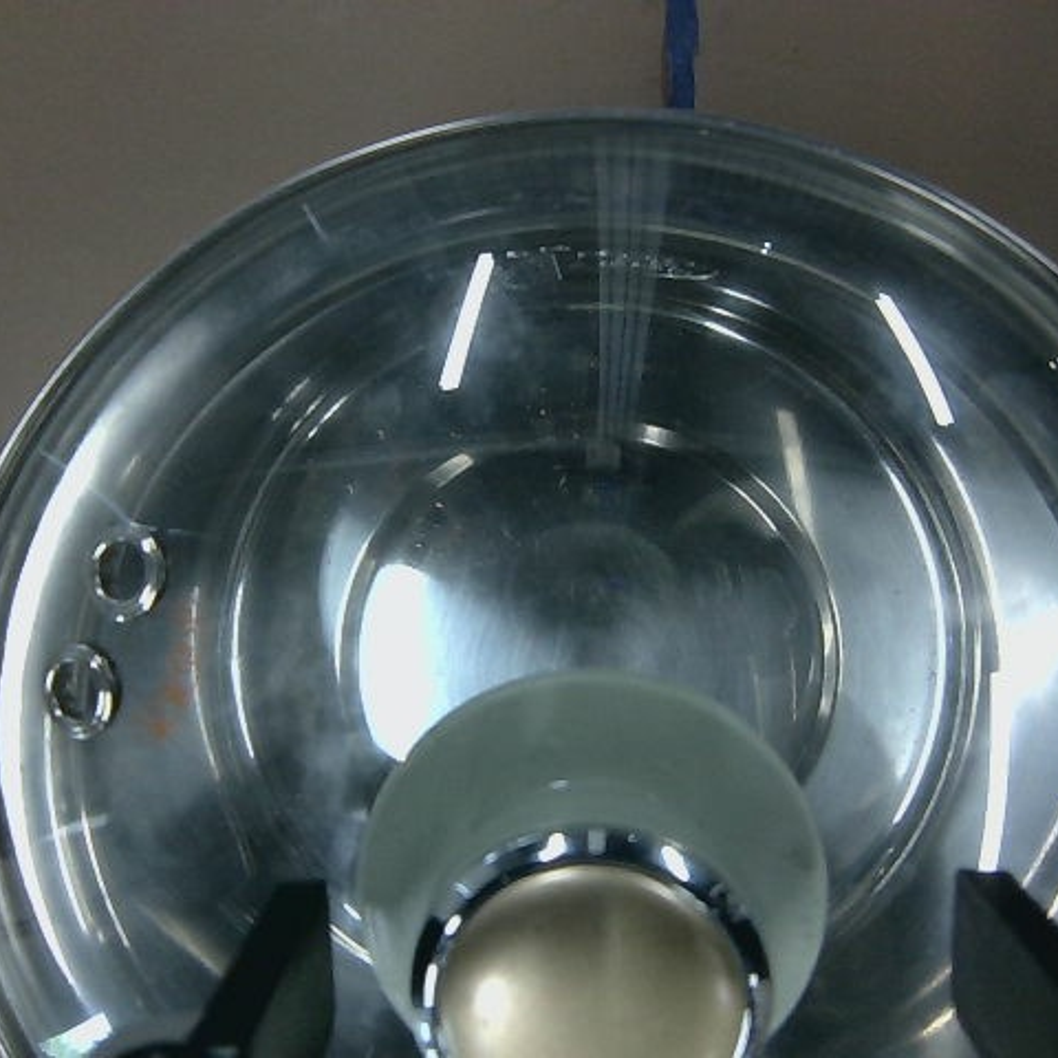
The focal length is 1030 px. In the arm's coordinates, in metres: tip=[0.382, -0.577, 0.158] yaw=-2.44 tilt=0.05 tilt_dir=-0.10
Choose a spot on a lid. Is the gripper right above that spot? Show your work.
Lid: at (693, 402)
Going straight down, the gripper lands at: (633, 898)
Gap right in the image ≈ 0.019 m
Gap up in the image ≈ 0.082 m
Image right, in the arm's axes = (cos(yaw), sin(yaw)) = (cos(-2.44), sin(-2.44)) = (-0.764, -0.645)
Image up, in the arm's axes = (-sin(yaw), cos(yaw)) = (0.645, -0.764)
Move = gap right × image right + gap up × image up = 0.019 × (-0.764, -0.645) + 0.082 × (0.645, -0.764) = (0.038, -0.075) m
New position = tip + move = (0.382, -0.577) + (0.038, -0.075) = (0.420, -0.652) m
Length of the move = √(0.038² + (-0.075)²) = 0.084 m
Lined up (within 0.02 m)? 0.084 ≥ 0.02, so no
